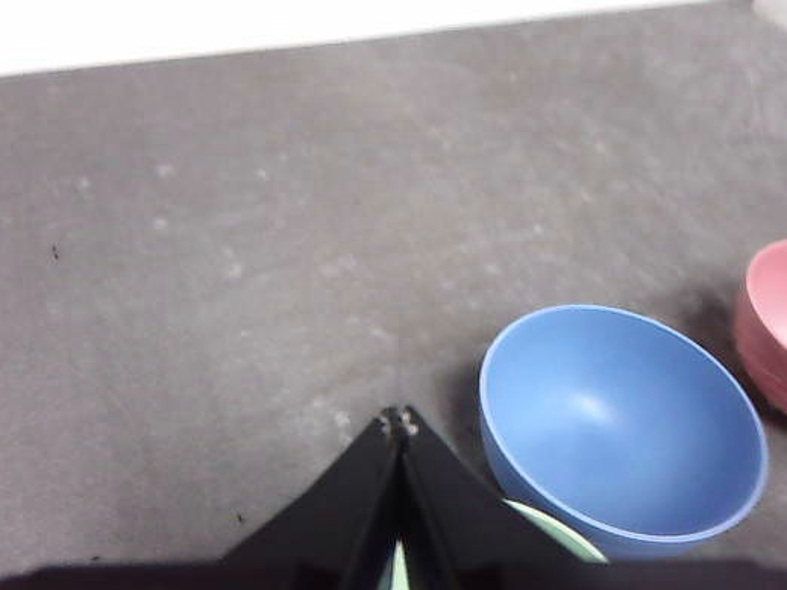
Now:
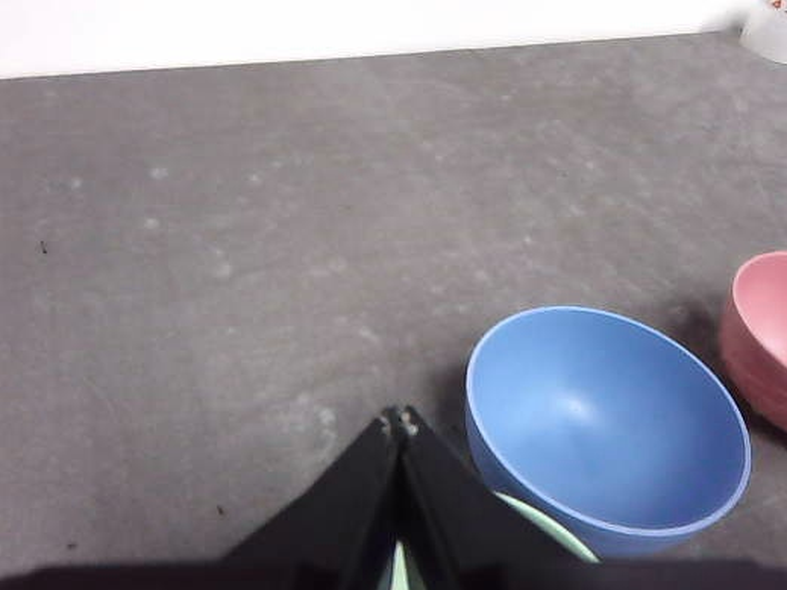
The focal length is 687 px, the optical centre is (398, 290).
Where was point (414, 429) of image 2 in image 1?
on the gripper
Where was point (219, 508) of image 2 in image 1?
[238, 517]
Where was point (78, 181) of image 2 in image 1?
[86, 181]
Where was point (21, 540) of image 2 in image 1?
[48, 553]
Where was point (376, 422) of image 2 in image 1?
on the gripper
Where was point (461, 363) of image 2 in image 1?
[474, 362]
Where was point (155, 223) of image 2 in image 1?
[164, 223]
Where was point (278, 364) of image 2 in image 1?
[291, 367]
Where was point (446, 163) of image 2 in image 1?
[454, 150]
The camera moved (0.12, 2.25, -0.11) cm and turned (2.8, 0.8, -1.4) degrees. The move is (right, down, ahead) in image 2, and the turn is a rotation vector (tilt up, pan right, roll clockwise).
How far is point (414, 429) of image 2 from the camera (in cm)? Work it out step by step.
Match in image 1: it moves with the camera, so can't triangulate
Depth by eye ≈ 11.8 cm
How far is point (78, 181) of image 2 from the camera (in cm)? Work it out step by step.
Match in image 1: (86, 181)
Lens distortion: small
Corrected for the turn = (86, 181) rotated by (-2.8, -0.8, 1.4) degrees = (79, 207)
Shift in y = 207 − 181 = 26 px
Pixels from centre = 207 − 290 = -83 px
Depth = (focal length × move down − pixels from centre × move ahead) ÷ shift = (687 × 2.25 − (-83) × (-0.11)) ÷ 26 = (1545.75 − 9.13) ÷ 26 = 1536.62 ÷ 26 = 59.1 cm
